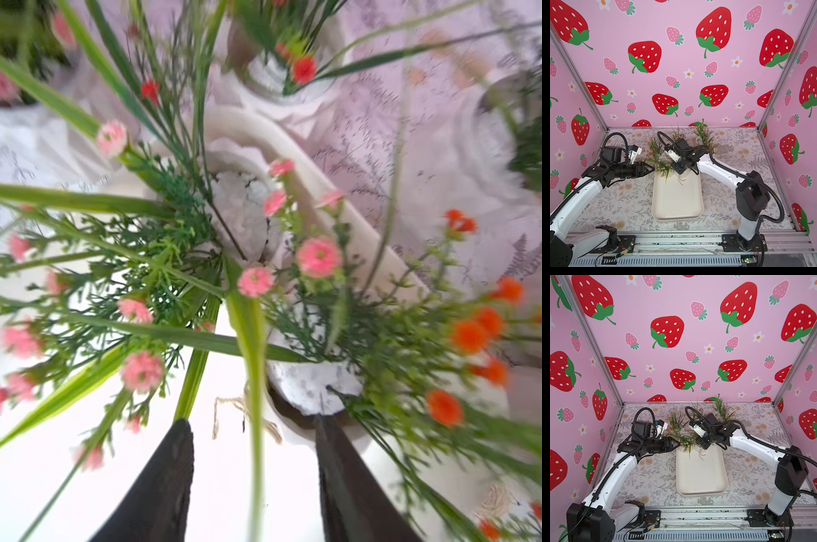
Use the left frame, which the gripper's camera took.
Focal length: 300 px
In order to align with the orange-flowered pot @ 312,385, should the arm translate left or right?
right
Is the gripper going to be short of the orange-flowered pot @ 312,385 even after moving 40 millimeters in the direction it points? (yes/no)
yes
